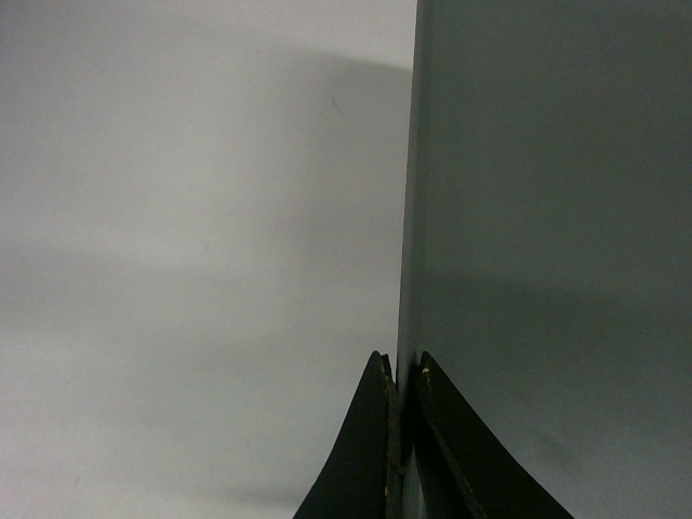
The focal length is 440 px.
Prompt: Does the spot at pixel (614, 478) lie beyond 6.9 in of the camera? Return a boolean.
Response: False

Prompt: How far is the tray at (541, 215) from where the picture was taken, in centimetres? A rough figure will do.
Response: 12 cm

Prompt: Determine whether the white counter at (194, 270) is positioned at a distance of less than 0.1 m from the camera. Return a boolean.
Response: False

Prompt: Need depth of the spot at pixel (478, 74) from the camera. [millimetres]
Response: 137 mm

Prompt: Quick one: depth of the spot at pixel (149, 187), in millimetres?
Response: 228 mm

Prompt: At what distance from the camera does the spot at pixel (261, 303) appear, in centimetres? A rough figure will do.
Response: 21 cm

